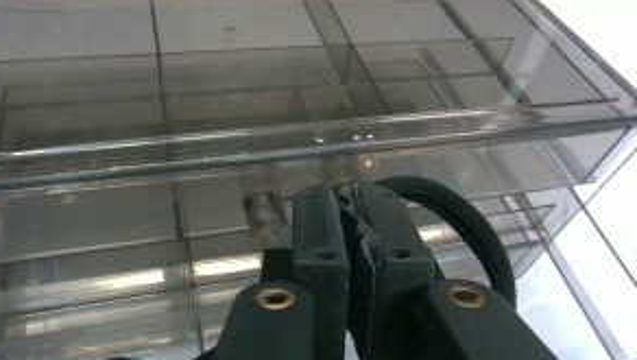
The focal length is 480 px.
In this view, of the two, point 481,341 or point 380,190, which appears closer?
point 481,341

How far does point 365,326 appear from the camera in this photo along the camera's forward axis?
0.271ft

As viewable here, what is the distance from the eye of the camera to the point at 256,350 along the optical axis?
60 millimetres

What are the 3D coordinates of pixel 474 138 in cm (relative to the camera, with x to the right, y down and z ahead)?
(4.5, -1.2, 14.1)

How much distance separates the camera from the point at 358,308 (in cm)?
8.6

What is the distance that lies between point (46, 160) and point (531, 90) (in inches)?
6.86

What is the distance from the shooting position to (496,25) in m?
0.21

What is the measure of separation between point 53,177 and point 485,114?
0.393ft

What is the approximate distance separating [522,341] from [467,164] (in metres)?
0.09

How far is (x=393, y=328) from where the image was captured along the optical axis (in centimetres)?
8.0

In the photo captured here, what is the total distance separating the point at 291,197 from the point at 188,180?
0.090 ft

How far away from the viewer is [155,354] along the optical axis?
7.26 inches

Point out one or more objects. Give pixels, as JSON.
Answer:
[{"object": "small clear knob", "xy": [267, 208]}]

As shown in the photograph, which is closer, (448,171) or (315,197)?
(315,197)

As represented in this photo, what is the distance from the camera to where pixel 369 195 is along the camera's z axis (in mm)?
102

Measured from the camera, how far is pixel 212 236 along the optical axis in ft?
0.47

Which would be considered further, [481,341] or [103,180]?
[103,180]

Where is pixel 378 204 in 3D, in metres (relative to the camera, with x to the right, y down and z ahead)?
(0.012, 0.005, 0.098)
